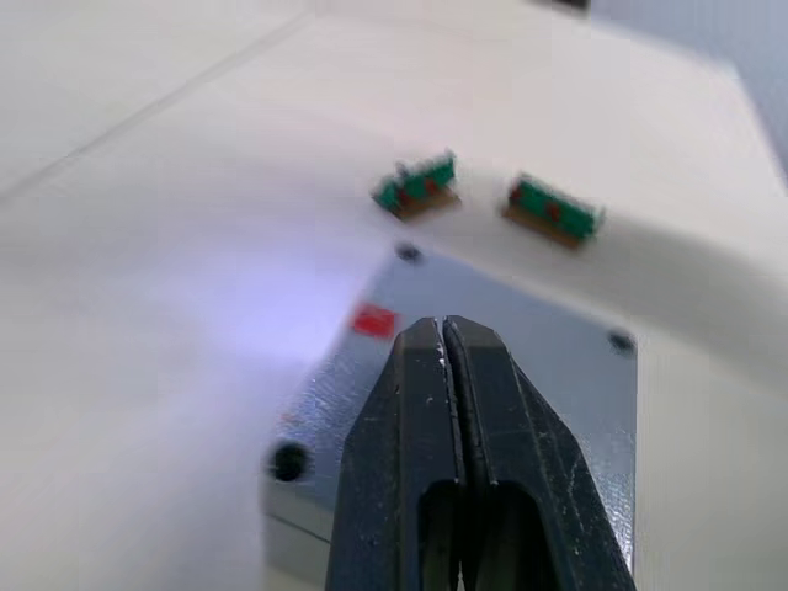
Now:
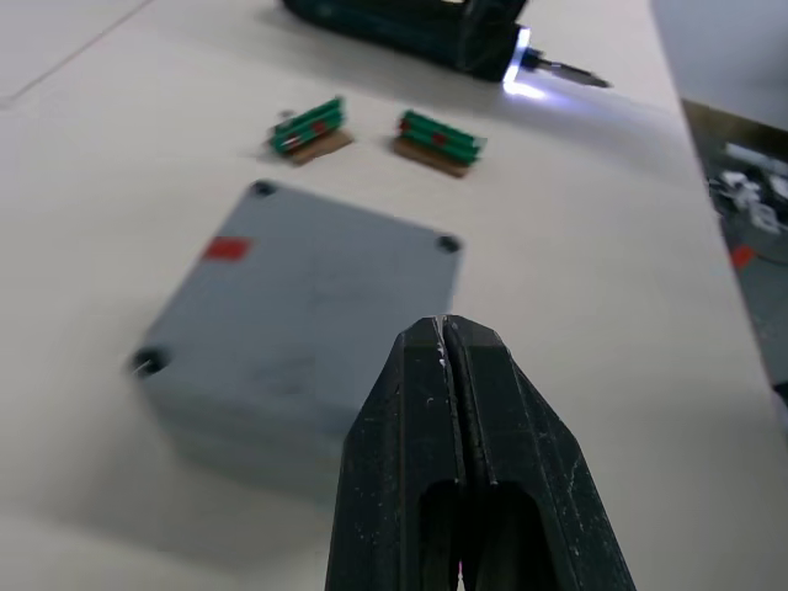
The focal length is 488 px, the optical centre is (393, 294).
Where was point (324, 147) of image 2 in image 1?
[433, 207]
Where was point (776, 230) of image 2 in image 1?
out of view
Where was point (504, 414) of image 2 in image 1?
on the gripper
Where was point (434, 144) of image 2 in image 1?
[551, 212]
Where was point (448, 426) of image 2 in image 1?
on the gripper
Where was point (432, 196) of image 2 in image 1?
[550, 268]
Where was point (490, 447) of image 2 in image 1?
on the gripper
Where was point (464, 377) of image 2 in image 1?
on the gripper
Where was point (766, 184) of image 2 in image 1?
out of view
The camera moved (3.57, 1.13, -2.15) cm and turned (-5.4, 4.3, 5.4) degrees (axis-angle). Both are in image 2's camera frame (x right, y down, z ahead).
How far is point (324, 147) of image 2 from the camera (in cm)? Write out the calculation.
Match in image 1: (433, 207)
Lens distortion: small
Corrected for the turn = (433, 207) rotated by (5.4, -4.3, -5.4) degrees = (386, 157)
Disparity in x = 386 - 324 = 62 px
Pixels from centre = 386 - 393 = -7 px
Depth = (focal length · move right - pixels from centre · move ahead) / disparity = (488 · 3.57 - (-7) · (-2.15)) / 62 = (1742.16 - 15.05) / 62 = 1727.11 / 62 = 27.9 cm
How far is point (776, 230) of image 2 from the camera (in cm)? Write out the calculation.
Match in image 1: out of view, so can't triangulate
Depth ≈ 116.2 cm
